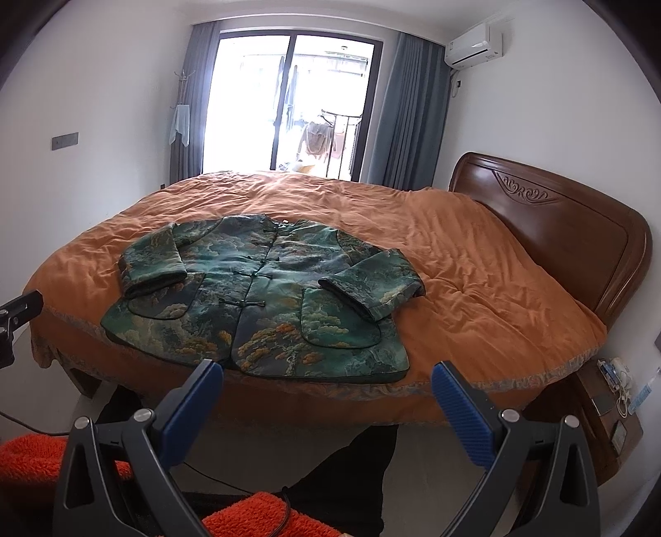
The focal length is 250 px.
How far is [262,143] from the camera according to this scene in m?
2.54

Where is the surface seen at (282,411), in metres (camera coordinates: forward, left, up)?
(0.372, 0.070, -0.205)

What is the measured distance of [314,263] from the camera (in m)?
0.59

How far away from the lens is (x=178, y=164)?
217.9 centimetres

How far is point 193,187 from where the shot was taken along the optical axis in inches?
44.94

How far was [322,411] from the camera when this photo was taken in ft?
1.26

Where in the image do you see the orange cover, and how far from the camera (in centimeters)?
(475,264), 78.2 centimeters

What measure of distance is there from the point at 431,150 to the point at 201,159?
251.0cm

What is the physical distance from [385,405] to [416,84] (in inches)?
109.09

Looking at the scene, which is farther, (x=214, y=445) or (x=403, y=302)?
(x=214, y=445)

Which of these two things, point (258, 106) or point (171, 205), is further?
point (258, 106)

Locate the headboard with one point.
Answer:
[558,231]

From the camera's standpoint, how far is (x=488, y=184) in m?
1.36

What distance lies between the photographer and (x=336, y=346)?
0.38m

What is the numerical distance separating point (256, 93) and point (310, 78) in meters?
0.66

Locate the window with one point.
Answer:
(288, 103)

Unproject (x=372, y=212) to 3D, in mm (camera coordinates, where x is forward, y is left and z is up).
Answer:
(1138, -220, 335)

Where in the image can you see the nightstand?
(607, 397)

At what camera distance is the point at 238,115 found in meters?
2.32

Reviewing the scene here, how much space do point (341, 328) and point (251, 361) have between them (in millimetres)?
154

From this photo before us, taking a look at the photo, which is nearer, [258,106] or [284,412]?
[284,412]
